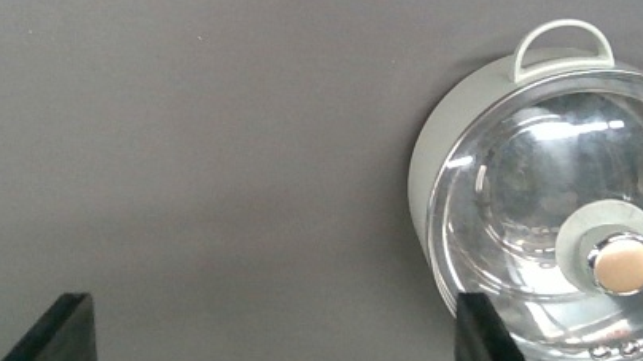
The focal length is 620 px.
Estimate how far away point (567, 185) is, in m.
0.553
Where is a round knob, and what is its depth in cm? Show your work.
Pixel: (624, 264)
Endpoints: (624, 237), (624, 295)
Span in the image = 295 - 237 = 58 px
Actual span: about 3.7 cm
Depth = focal length * actual span / span in the image = 620 * 3.7 / 58 = 39.6 cm
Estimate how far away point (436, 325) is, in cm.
61.0
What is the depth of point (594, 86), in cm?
44.0
